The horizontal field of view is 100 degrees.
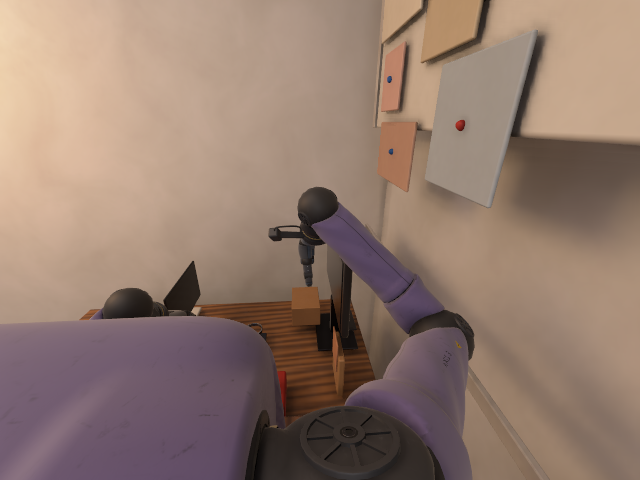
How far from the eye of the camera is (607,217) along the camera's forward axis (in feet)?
1.361

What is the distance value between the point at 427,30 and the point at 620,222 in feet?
1.638

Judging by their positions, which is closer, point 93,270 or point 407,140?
point 407,140

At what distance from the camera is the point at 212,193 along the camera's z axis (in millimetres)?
1379

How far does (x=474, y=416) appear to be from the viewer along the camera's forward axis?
750 millimetres

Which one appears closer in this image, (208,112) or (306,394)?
(306,394)

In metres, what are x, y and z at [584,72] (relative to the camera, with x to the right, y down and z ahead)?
(0.272, -0.172, 0.279)

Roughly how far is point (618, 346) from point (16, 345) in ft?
2.315

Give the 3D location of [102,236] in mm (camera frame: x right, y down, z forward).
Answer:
(-1140, -18, 1421)

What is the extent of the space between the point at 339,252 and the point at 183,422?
0.329 metres

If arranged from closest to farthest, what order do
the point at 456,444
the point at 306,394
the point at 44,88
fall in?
1. the point at 456,444
2. the point at 306,394
3. the point at 44,88

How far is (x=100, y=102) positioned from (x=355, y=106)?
112.9 centimetres

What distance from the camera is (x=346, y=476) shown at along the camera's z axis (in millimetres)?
134

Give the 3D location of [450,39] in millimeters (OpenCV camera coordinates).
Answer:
(235, -361, 488)

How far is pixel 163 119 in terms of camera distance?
122.9 cm

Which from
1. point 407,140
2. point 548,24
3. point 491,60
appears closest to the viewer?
point 548,24

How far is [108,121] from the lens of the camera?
1215mm

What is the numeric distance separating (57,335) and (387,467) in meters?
0.254

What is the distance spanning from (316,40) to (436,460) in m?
1.403

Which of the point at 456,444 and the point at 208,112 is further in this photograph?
the point at 208,112

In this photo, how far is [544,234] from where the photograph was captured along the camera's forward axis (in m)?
0.522

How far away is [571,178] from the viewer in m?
0.468

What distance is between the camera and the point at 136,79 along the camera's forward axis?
3.810 ft
